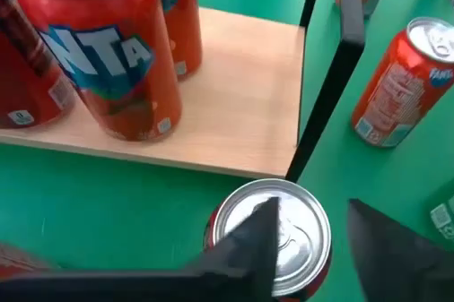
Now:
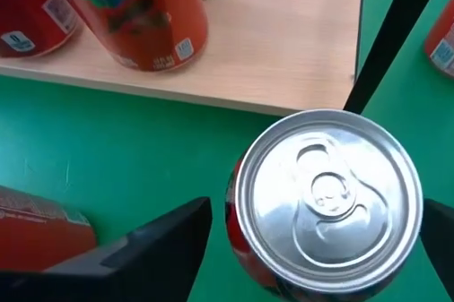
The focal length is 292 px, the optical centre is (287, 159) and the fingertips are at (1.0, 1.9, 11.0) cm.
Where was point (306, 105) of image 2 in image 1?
[258, 167]
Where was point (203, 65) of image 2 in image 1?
[177, 136]
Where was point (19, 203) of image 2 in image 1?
[15, 254]
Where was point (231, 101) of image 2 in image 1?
[199, 165]
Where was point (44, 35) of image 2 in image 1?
[43, 111]
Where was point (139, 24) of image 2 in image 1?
[132, 110]
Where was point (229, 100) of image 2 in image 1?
[197, 164]
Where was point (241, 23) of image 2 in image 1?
[208, 102]
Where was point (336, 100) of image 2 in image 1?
[282, 164]
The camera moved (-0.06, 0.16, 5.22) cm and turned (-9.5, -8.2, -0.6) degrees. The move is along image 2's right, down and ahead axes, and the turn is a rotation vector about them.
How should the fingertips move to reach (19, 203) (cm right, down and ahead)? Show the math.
Same point in image 1: (15, 254)
Lens distortion: small
With the camera's turn undone = (15, 254) rotated by (9.5, 8.2, 0.6) degrees = (91, 193)
Shift in x = 91 - 19 = 72 px
Pixels from centre = 91 - 287 = -196 px
Depth = (focal length * move right - pixels from centre * move ahead) / shift = (292 * (-0.06) - (-196) * 5.22) / 72 = (-17.52 - (-1023.12)) / 72 = 1005.6 / 72 = 14.0 cm
Right of the camera ≈ -13.1 cm
Down from the camera ≈ 2.1 cm
Offset = (right, down, depth) - fingertips = (-13.1, 2.1, 14.0) - (1.0, 1.9, 11.0) = (-14.1, 0.2, 3.0) cm
Between the fingers? no
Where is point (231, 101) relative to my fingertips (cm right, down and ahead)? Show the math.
Same point in image 1: (199, 165)
Lens distortion: small
With the camera's turn undone = (199, 165) rotated by (9.5, 8.2, 0.6) degrees = (243, 116)
Shift in y = 116 - 101 = 15 px
Pixels from centre = 116 - 159 = -43 px
Depth = (focal length * move down - pixels from centre * move ahead) / shift = (292 * 0.16 - (-43) * 5.22) / 15 = (46.72 - (-224.46)) / 15 = 271.18 / 15 = 18.1 cm
Right of the camera = (x - centre x) * depth / focal length = (231 - 287) * 18.1 / 292 = -3.5 cm
Down from the camera = (y - centre y) * depth / focal length = (101 - 159) * 18.1 / 292 = -3.6 cm
Offset = (right, down, depth) - fingertips = (-3.5, -3.6, 18.1) - (1.0, 1.9, 11.0) = (-4.5, -5.5, 7.1) cm
Between the fingers? no
